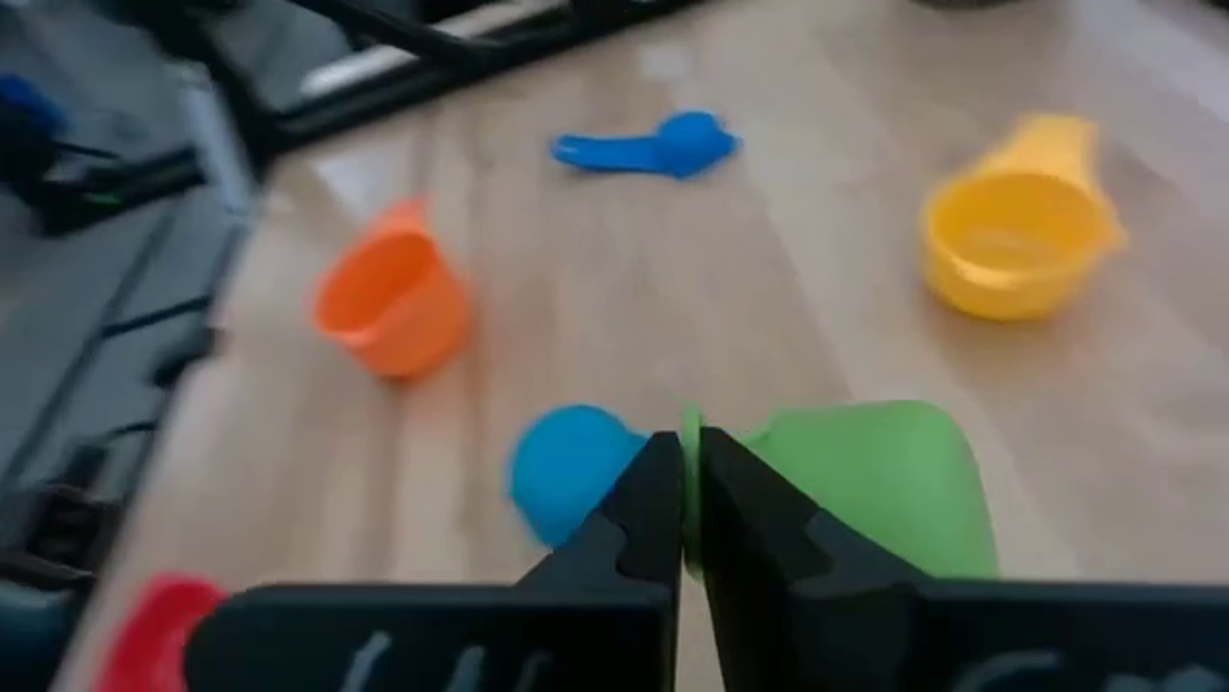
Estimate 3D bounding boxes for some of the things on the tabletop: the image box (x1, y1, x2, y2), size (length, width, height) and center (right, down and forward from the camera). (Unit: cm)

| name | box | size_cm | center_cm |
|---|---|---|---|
| yellow measuring cup | [926, 115, 1125, 321] | [11.4, 7.1, 3.8] | [18.9, -5.9, 29.4] |

